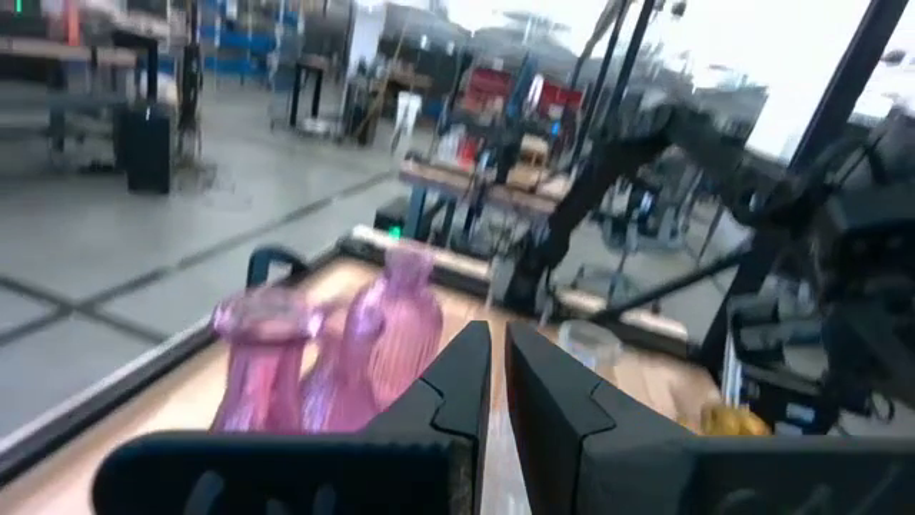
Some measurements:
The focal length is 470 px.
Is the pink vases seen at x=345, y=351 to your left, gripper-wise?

Yep.

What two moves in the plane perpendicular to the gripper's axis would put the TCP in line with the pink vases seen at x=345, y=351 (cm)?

6.7cm left, then 6.4cm down.

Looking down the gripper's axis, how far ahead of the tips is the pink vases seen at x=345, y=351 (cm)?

10.3cm.

